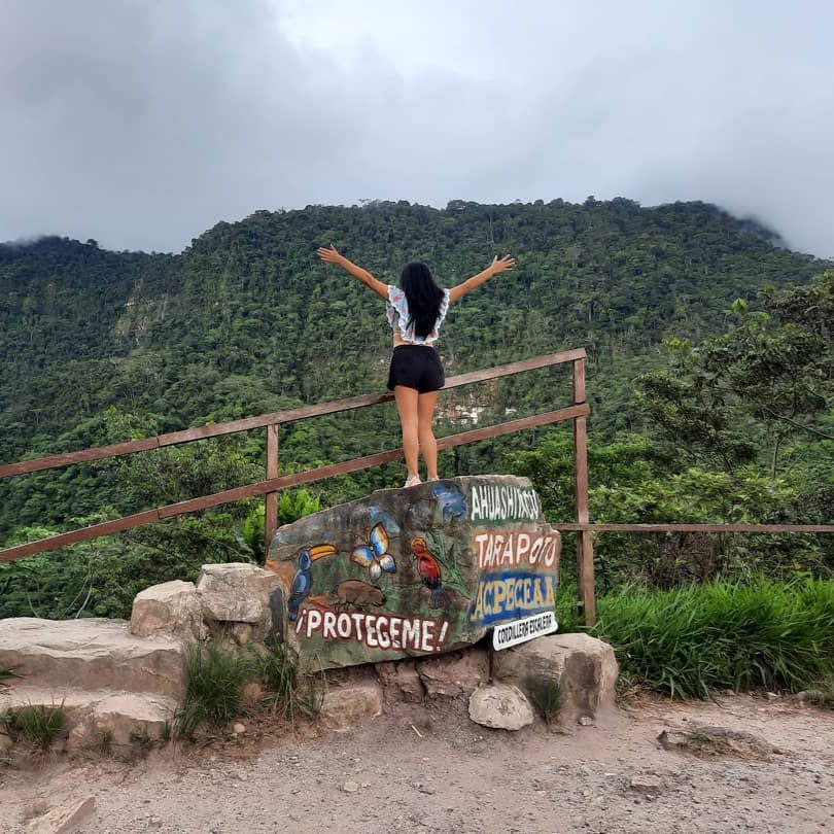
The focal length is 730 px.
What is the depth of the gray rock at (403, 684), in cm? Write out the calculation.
Opposite edges: (375, 666), (422, 701)
Physical span ≈ 29.9 cm
Apparent span = √((422 − 375)² + (701 − 666)²) = 59 px
Distance = focal length × physical span ÷ apparent span = 730 × 29.9 ÷ 59 = 369.9 cm
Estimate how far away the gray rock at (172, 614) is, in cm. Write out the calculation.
Opposite edges: (129, 627), (206, 627)
Physical span ≈ 37.3 cm
Apparent span = 206 − 129 = 77 px
Distance = focal length × physical span ÷ apparent span = 730 × 37.3 ÷ 77 = 353.6 cm
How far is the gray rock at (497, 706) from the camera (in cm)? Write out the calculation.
Opposite edges: (467, 707), (533, 708)
Physical span ≈ 31.9 cm
Apparent span = √((533 − 467)² + (708 − 707)²) = 66 px
Distance = focal length × physical span ÷ apparent span = 730 × 31.9 ÷ 66 = 352.8 cm
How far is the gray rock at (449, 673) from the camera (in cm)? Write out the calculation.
Opposite edges: (419, 680), (490, 664)
Physical span ≈ 36.9 cm
Apparent span = √((490 − 419)² + (680 − 664)²) = 73 px
Distance = focal length × physical span ÷ apparent span = 730 × 36.9 ÷ 73 = 369.0 cm
